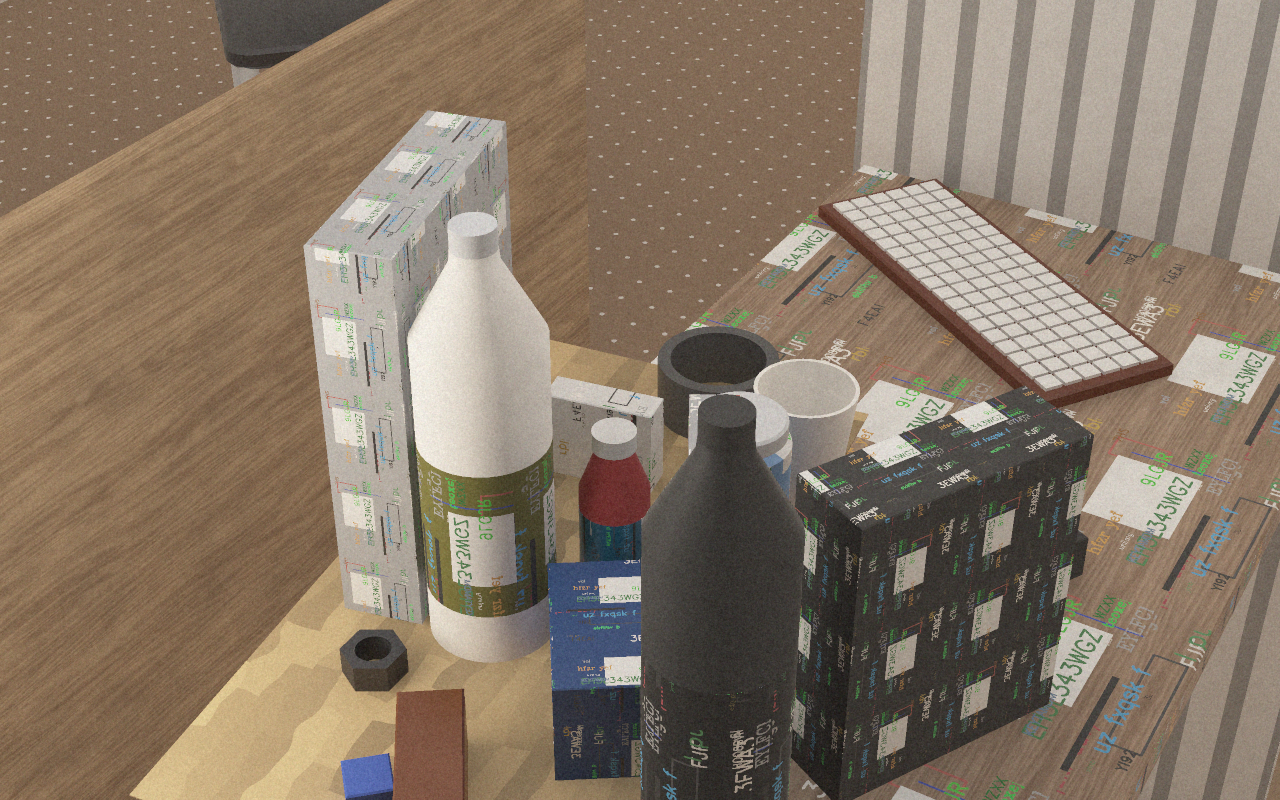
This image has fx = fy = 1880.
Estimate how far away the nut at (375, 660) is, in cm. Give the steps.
Real span ≈ 4.3 cm
Edge pixels: (341, 660), (407, 660)
Span in the image = 407 − 341 = 66 px
Depth = focal length × real span ÷ span in the image = 1880 × 4.3 ÷ 66 = 122.5 cm
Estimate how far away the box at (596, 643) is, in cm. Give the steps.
Real span ≈ 14.0 cm
Edge pixels: (593, 562), (601, 778)
Span in the image = √((601 − 593)² + (778 − 562)²) = 216 px
Depth = focal length × real span ÷ span in the image = 1880 × 14.0 ÷ 216 = 121.9 cm
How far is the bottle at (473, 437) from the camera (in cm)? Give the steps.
Real span ≈ 8.6 cm
Edge pixels: (415, 439), (552, 435)
Span in the image = √((552 − 415)² + (439 − 435)²) = 137 px
Depth = focal length × real span ÷ span in the image = 1880 × 8.6 ÷ 137 = 118.0 cm
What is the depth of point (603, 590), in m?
1.205
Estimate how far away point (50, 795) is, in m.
1.588
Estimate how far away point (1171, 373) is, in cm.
154.9
